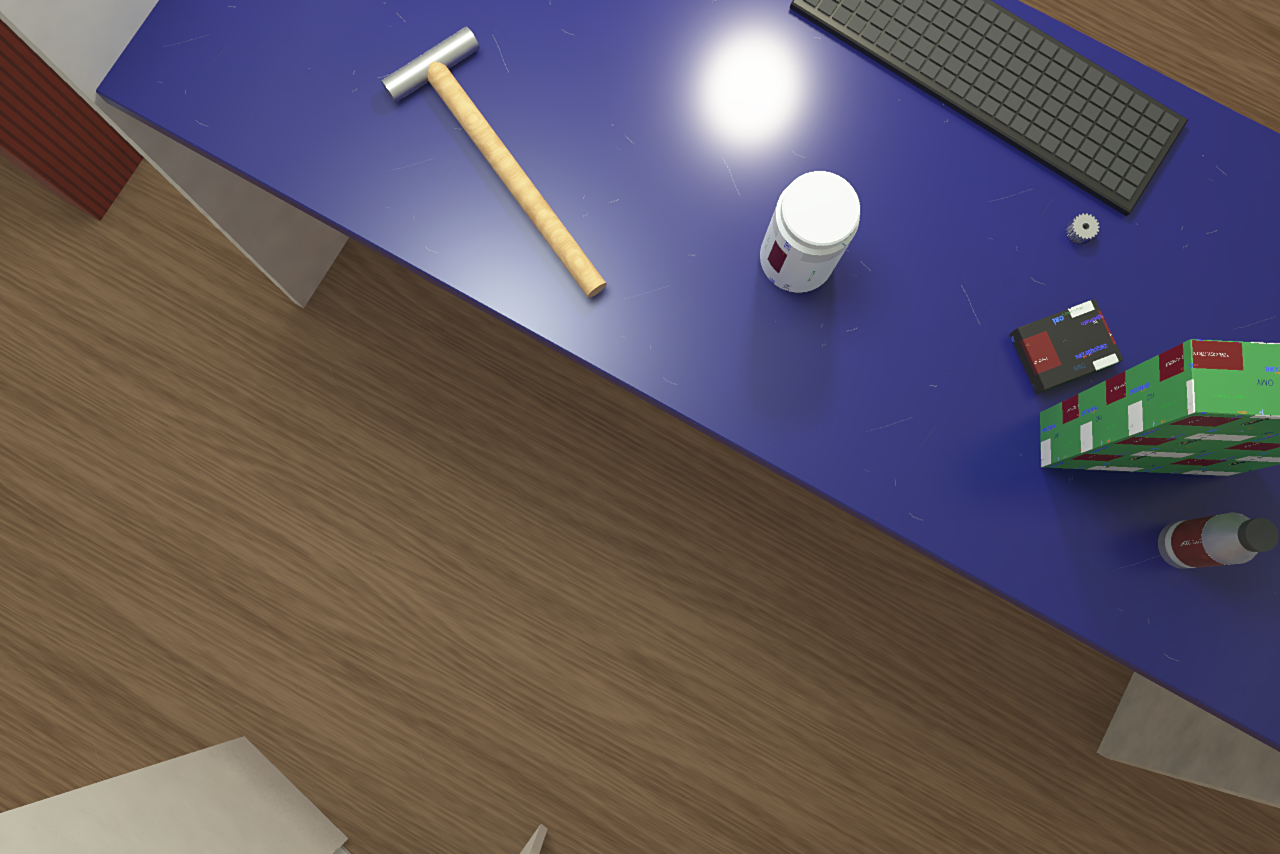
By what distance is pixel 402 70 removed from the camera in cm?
117.0

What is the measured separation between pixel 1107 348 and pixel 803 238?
1.189 feet

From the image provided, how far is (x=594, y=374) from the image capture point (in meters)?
1.977

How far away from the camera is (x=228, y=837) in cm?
148.5

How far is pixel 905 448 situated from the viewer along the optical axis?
3.724 ft

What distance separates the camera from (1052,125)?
46.67 inches

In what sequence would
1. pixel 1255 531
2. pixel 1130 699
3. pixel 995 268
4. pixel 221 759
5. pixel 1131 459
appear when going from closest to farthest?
pixel 1255 531, pixel 1131 459, pixel 995 268, pixel 221 759, pixel 1130 699

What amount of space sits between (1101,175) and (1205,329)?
19.8 cm

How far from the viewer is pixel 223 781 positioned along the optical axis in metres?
1.629

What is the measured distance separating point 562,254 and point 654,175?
140 millimetres

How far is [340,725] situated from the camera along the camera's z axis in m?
1.863

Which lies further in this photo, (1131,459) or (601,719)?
(601,719)

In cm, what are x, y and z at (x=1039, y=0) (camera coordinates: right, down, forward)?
(77.7, -83.0, 212.1)

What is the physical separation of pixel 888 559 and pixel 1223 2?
1.288 m

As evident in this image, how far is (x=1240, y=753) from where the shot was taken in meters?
1.489

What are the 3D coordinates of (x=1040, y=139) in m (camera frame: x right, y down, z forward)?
(0.434, -0.312, 1.182)

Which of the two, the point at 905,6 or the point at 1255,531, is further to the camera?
the point at 905,6
